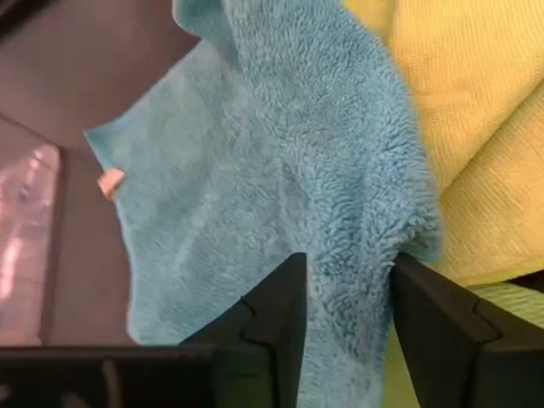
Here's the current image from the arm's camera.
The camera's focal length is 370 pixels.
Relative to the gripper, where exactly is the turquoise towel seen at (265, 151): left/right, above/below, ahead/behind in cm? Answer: Left by 4.1 cm, then up by 1.1 cm, then forward by 12.6 cm.
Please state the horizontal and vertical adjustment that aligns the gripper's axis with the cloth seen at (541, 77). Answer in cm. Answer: Right by 8.8 cm, then up by 5.5 cm.
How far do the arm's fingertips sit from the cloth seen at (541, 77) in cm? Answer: Approx. 12.6 cm.
